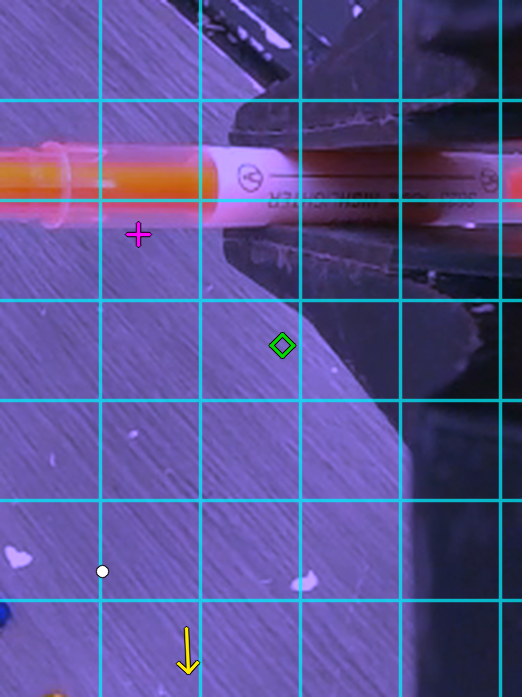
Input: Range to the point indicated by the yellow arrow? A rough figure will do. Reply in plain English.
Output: The camera is 36 centimeters from the point indicated by the yellow arrow.
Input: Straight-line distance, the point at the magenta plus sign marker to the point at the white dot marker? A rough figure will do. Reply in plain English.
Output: I'd say 13 centimeters.
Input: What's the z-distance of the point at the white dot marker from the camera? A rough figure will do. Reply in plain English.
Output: Close to 37 centimeters.
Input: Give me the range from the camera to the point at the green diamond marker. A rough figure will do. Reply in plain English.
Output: Close to 37 centimeters.
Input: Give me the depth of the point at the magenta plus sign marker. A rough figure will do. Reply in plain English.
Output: 39 centimeters.
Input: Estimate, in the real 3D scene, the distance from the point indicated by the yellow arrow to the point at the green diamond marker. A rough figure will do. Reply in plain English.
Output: Straight line: 12 centimeters.
